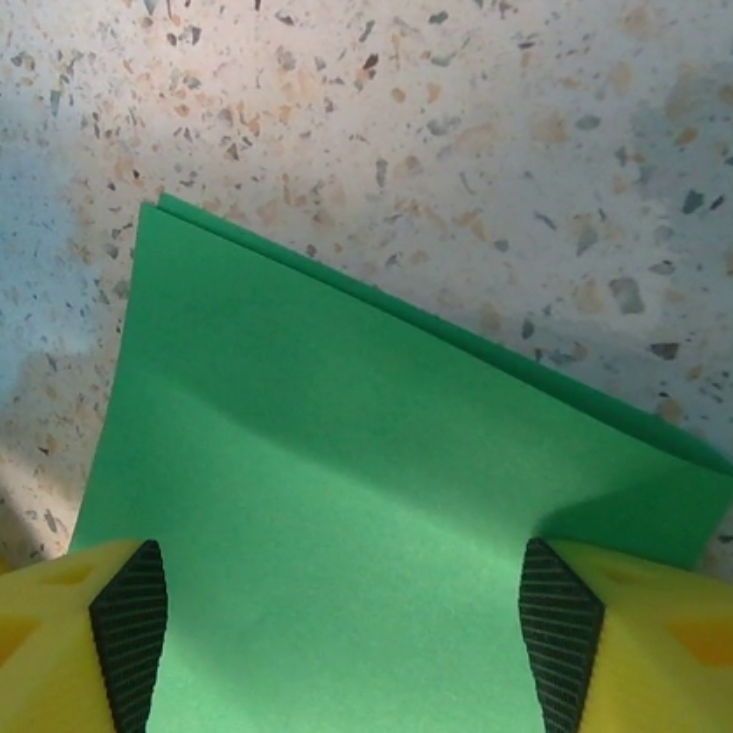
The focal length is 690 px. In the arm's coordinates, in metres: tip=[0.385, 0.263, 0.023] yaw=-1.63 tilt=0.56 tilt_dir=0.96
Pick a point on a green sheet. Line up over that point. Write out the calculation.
Green sheet: at (340, 462)
Going straight down, the gripper lands at: (378, 539)
Gap right in the image ~ -0.006 m
Gap up in the image ~ 0.012 m
Image right, in the arm's axes = (cos(yaw), sin(yaw)) = (cos(-1.63), sin(-1.63)) = (-0.059, -0.998)
Image up, in the arm's axes = (-sin(yaw), cos(yaw)) = (0.998, -0.059)
Move = gap right * image right + gap up * image up = -0.006 * (-0.059, -0.998) + 0.012 * (0.998, -0.059) = (0.012, 0.005) m
Goal = tip + move = (0.385, 0.263) + (0.012, 0.005) = (0.397, 0.268) m
Distance to move = sqrt(0.012**2 + 0.005**2) = 0.013 m
Lined up already (within 0.02 m)? 0.013 < 0.02, so yes
